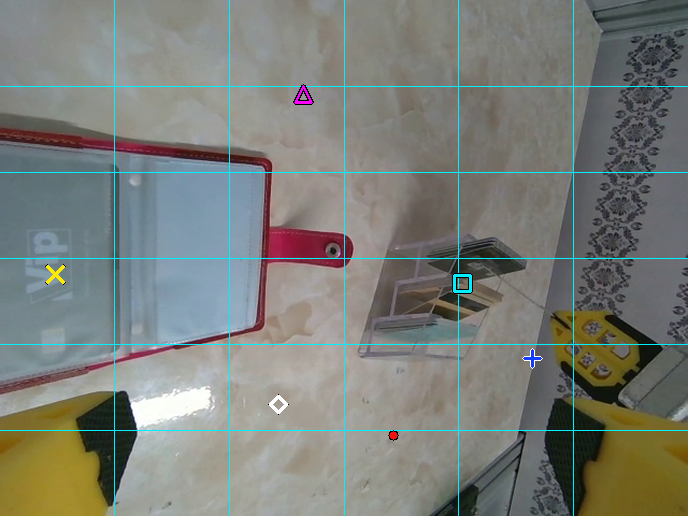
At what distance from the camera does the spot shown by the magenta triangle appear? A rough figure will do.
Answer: About 259 mm.
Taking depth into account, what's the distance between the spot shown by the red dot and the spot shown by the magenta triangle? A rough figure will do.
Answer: About 330 mm.
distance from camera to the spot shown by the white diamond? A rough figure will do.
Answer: About 294 mm.
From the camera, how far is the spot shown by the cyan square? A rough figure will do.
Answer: About 322 mm.
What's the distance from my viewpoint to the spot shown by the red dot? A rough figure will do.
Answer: About 421 mm.
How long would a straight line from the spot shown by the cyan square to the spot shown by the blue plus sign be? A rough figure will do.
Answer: About 497 mm.
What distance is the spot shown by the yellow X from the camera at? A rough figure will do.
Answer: About 171 mm.
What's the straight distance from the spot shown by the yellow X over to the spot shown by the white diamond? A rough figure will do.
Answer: About 172 mm.
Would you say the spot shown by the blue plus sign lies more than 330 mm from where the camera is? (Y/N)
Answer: Y.
